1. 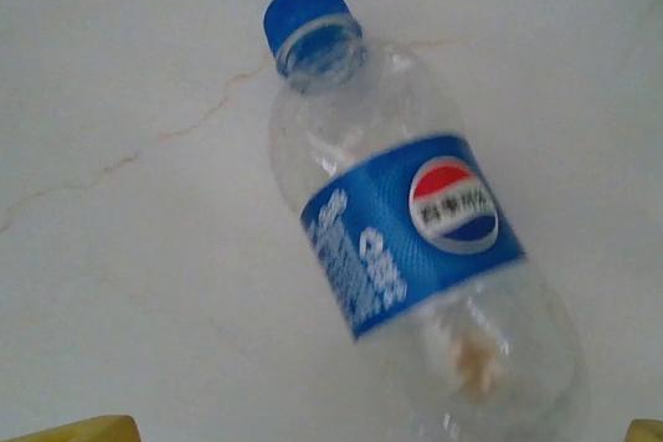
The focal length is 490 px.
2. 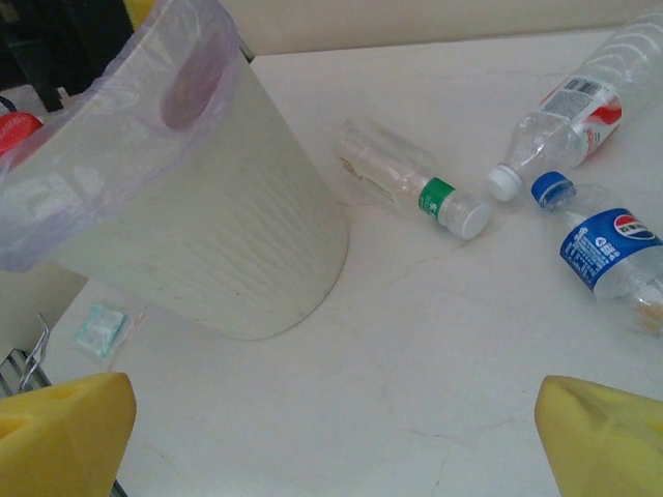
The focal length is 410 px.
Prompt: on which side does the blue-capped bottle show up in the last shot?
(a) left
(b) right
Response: b

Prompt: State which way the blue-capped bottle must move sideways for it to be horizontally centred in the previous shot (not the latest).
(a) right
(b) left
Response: b

